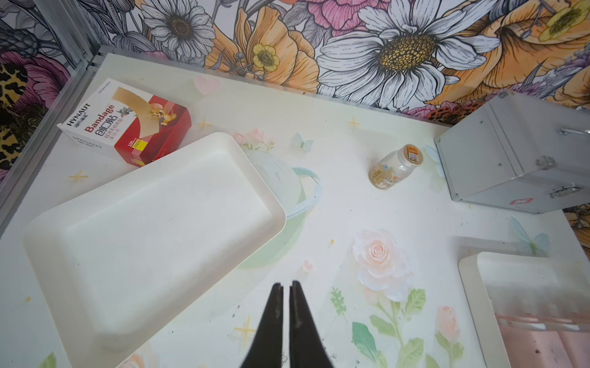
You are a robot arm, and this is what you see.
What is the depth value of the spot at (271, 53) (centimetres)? 44.4 cm
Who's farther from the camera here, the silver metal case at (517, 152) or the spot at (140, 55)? the spot at (140, 55)
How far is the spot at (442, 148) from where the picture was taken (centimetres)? 50.3 cm
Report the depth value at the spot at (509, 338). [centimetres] 31.5 cm
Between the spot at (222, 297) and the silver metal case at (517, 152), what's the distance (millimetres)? 532 mm
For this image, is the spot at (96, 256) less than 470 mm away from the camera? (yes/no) yes
